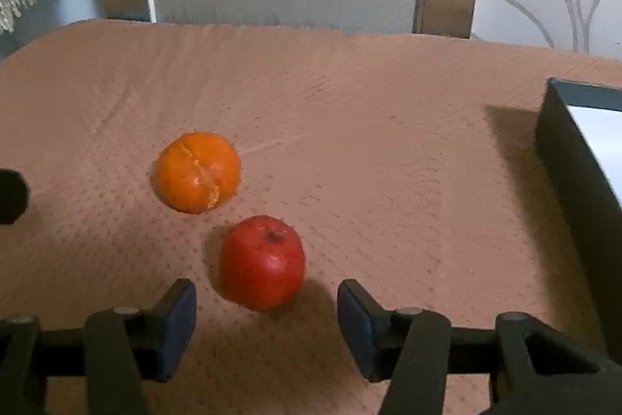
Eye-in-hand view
> Is the small red fruit near (261,261)'s width bigger than 7 centimeters?
no
> Could you estimate how far the orange mandarin near (199,171) is from the camera? Answer in a sentence.
In this image, the depth of the orange mandarin near (199,171) is roughly 21.4 centimeters.
> At what distance from the camera does the small red fruit near (261,261) appear? Answer in a sentence.
The z-distance from the camera to the small red fruit near (261,261) is 16.9 centimeters.
